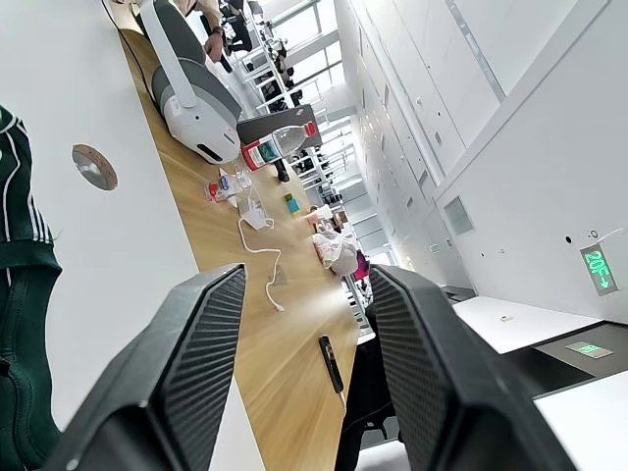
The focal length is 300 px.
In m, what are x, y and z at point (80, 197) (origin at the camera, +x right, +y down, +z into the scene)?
(-0.212, -0.051, 0.273)

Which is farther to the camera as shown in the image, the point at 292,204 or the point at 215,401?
the point at 292,204

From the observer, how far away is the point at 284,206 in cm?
108.9

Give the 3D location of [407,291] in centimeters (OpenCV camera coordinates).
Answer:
(2.4, 0.9, 7.3)

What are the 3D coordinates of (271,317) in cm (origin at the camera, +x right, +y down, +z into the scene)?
(-8.1, 12.6, 58.8)

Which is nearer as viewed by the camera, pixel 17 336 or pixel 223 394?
pixel 223 394

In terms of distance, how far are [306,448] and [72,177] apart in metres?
0.506

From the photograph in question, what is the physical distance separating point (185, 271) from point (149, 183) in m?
0.121

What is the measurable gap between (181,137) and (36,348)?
398 millimetres

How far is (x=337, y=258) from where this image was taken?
55.77 inches

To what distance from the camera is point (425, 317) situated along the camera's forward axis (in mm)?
65

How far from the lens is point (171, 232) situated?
37.9 cm

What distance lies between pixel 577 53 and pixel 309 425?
7.805 ft

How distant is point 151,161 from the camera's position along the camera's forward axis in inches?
15.86

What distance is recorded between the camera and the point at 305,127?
75.6cm

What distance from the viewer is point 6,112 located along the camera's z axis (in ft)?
0.723

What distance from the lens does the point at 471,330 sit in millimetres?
63

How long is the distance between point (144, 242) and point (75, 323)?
0.124m

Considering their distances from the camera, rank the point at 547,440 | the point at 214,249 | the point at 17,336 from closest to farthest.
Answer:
the point at 547,440 → the point at 17,336 → the point at 214,249

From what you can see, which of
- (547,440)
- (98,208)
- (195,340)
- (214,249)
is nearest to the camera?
(547,440)

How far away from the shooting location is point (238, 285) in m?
0.098

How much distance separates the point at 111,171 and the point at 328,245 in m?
1.125

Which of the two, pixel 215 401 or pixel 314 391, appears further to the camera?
pixel 314 391
